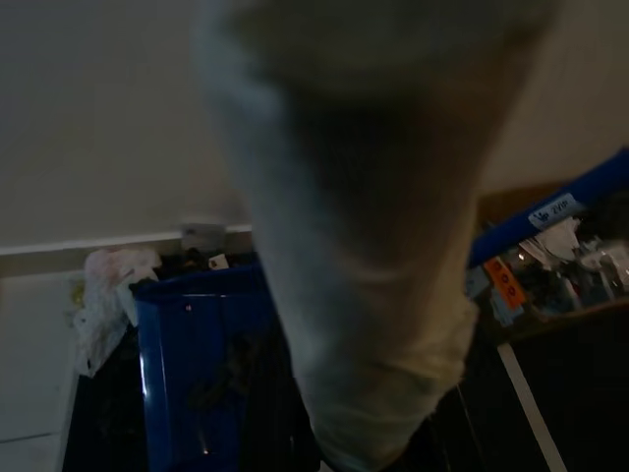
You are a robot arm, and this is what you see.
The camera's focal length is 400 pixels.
(1) I'm trying to figure out if the spot at (x=352, y=283) or the spot at (x=517, y=300) is closer to the camera. Which?
Solution: spot at (x=352, y=283)
(2) how far away is the white handle located at (x=365, y=246) from the spot at (x=151, y=279)
Answer in cm. Number only.
Solution: 74.4
(3) what depth is the white handle located at (x=365, y=246) at
Answer in cm. Number only.
Solution: 5.1
(4) Range to the spot at (x=151, y=279) (cm)? Number only.
Solution: 72.4
(5) Say the depth of the spot at (x=118, y=326). Answer in cm. Number only.
Solution: 69.3
